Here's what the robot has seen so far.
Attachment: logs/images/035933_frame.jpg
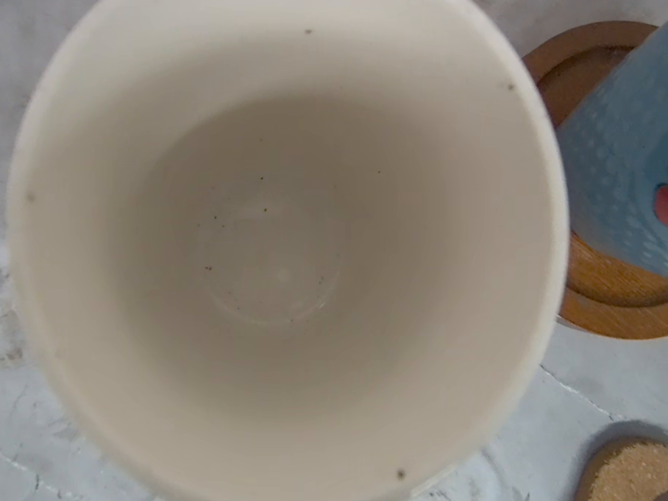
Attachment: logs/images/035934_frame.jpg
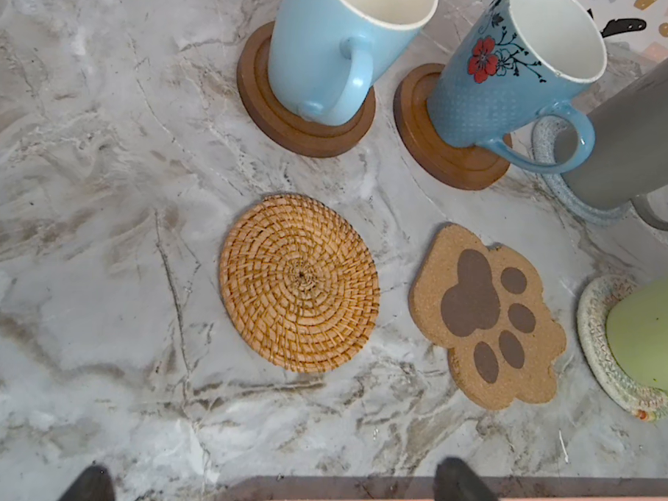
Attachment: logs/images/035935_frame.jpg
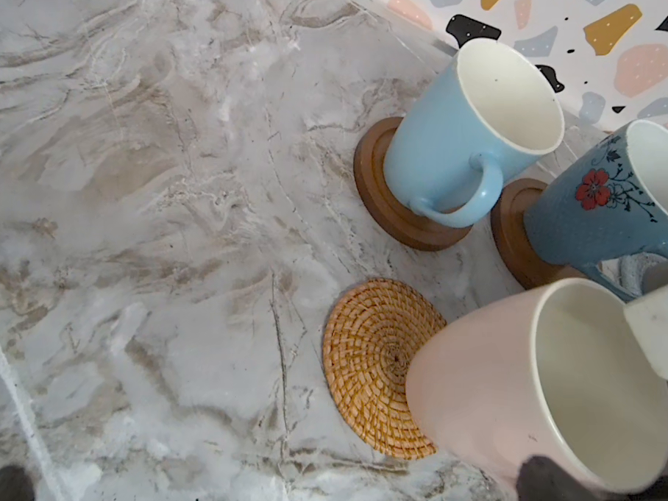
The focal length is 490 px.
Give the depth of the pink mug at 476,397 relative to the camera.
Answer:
0.235 meters
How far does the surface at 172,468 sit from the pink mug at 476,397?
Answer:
0.153 meters
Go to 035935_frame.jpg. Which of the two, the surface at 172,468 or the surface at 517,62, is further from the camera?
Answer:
the surface at 517,62
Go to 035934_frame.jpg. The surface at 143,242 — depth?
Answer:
0.275 meters
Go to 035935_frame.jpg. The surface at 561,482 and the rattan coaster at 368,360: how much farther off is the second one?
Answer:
0.234 meters
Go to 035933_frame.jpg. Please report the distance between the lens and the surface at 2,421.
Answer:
0.162 meters
